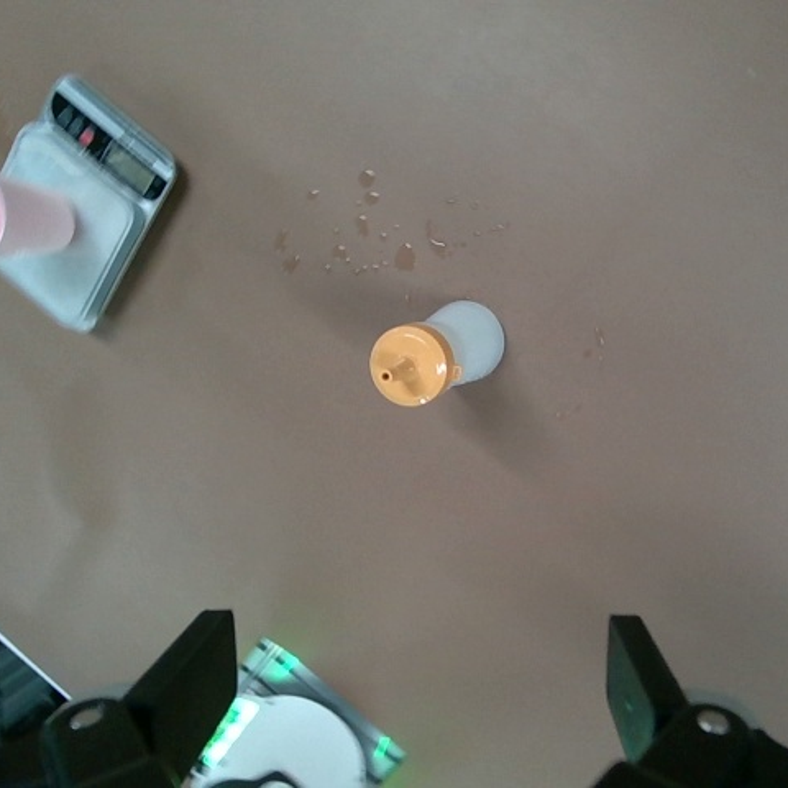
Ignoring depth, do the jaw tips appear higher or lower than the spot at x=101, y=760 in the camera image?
higher
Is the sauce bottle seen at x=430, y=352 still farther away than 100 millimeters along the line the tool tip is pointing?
yes
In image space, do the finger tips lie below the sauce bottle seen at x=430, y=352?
yes
